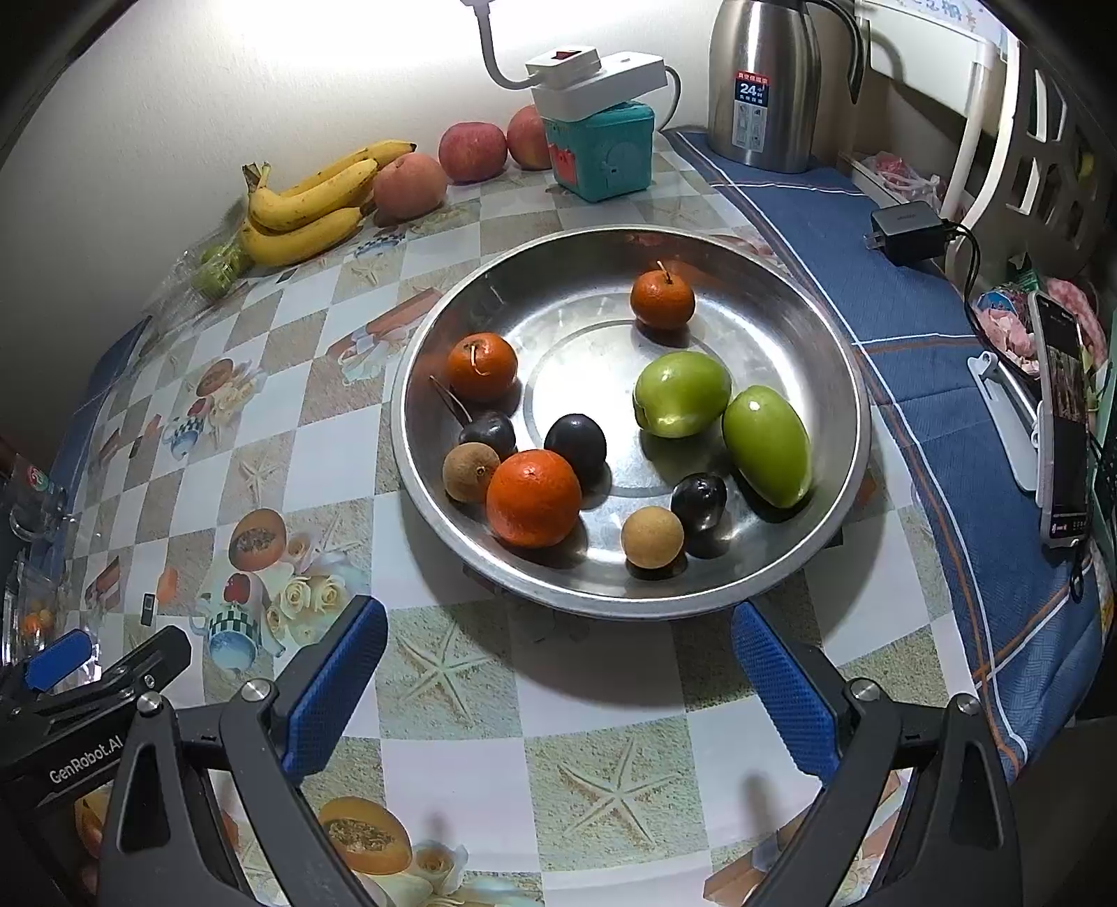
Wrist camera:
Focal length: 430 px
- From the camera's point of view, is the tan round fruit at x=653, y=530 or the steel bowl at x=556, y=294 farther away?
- The steel bowl.
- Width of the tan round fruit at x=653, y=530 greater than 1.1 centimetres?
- yep
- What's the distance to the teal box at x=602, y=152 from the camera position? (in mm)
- I'd say 270 millimetres.
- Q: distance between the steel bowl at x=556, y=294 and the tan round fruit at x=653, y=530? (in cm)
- About 16.8 centimetres, straight-line.
